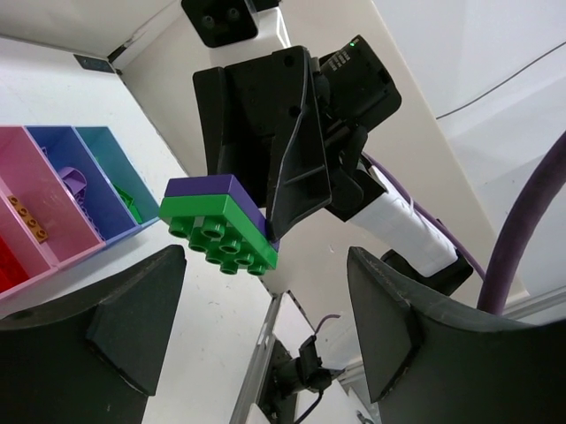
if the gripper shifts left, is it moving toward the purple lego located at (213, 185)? yes
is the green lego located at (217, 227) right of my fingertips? no
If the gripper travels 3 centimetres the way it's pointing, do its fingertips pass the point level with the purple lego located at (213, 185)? yes
